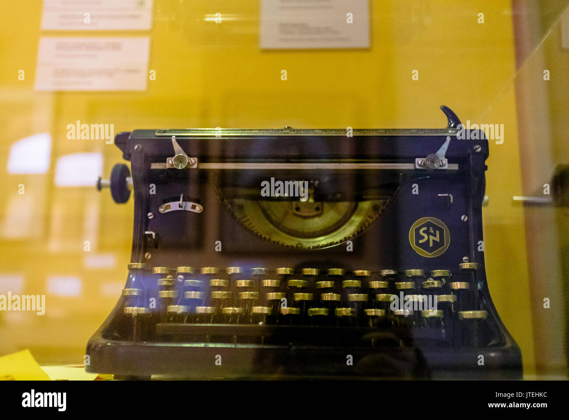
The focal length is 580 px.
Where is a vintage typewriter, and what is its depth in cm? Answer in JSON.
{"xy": [304, 256], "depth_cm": 46.3}
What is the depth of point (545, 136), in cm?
58.0
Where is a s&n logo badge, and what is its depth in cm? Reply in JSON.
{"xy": [430, 237], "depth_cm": 46.0}
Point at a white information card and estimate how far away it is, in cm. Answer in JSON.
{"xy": [92, 64], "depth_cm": 56.1}
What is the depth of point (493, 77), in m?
0.60
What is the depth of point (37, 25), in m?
0.56
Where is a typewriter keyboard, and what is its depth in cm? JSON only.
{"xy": [304, 301], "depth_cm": 44.5}
